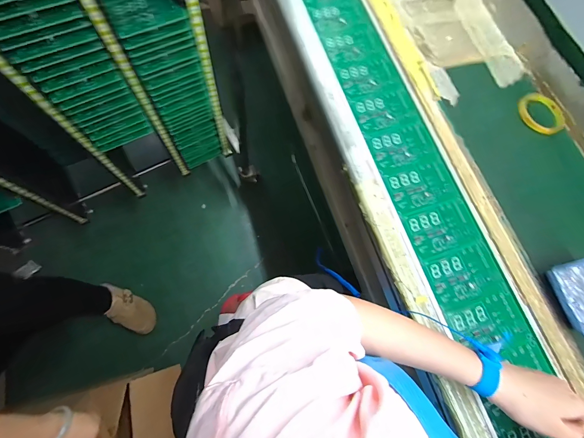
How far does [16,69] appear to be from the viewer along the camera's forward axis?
0.451 m

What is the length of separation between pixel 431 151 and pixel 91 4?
584 millimetres

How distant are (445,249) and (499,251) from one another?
82 millimetres

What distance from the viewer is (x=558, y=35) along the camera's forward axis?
129.5cm

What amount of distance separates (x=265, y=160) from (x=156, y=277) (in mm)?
603

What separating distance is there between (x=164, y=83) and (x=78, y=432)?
67.9 cm

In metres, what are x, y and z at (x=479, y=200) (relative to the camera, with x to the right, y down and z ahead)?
(0.307, -0.031, 0.473)

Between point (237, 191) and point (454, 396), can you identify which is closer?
point (454, 396)

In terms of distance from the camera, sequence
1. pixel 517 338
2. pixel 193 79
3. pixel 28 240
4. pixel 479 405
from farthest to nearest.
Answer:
1. pixel 28 240
2. pixel 193 79
3. pixel 517 338
4. pixel 479 405

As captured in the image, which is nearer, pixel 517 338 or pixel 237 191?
pixel 517 338

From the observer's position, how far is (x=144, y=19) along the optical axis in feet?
1.614

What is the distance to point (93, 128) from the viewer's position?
0.615 m

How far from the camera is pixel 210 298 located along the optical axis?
1.099 metres

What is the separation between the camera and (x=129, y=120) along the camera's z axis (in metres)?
0.653

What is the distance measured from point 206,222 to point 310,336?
0.956m

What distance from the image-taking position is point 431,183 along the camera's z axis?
48.3cm

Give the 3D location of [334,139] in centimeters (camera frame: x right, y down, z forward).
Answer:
(7.2, -13.5, 49.2)

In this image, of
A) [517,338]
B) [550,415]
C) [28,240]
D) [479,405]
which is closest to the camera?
[550,415]

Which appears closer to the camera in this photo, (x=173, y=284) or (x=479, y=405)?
(x=479, y=405)

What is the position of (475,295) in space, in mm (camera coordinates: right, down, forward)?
(276, 115, 433)

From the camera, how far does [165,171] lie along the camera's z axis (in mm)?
1140

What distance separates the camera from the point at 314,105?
0.545 meters

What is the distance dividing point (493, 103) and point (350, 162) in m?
0.334
